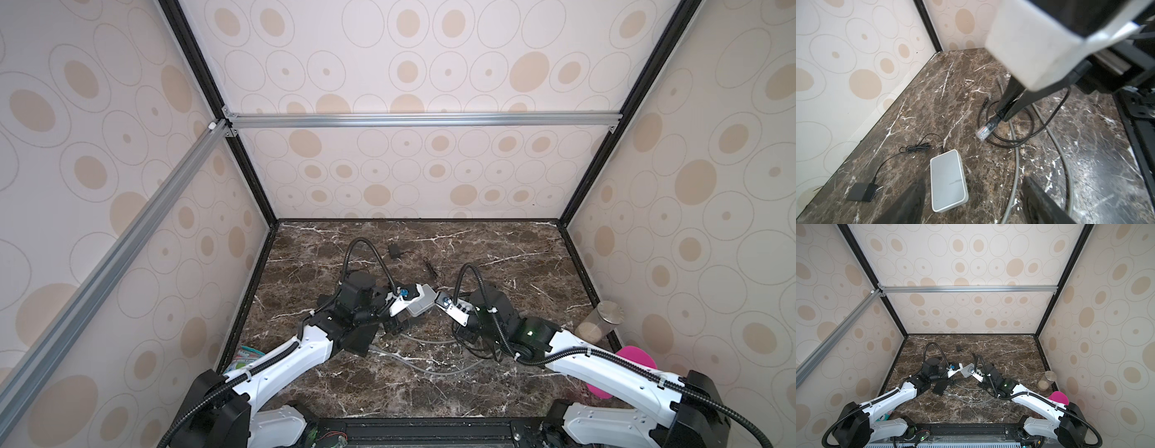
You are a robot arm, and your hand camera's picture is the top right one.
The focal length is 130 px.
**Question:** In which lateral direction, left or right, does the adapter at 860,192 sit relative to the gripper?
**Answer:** Left, no doubt.

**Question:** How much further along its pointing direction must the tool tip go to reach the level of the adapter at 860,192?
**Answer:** 0.126 metres along the approach axis.

